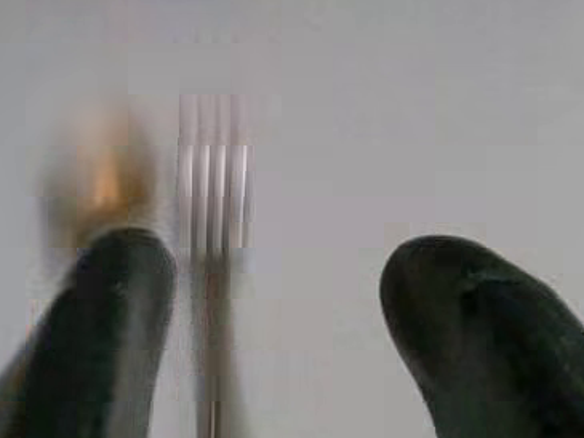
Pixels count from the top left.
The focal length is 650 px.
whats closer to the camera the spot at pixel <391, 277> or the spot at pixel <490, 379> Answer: The spot at pixel <490, 379>
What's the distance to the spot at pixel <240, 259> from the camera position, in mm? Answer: 193mm
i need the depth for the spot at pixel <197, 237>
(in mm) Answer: 202mm
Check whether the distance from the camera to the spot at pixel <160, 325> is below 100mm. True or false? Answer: True
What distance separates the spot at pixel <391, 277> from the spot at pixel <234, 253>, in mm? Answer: 100mm
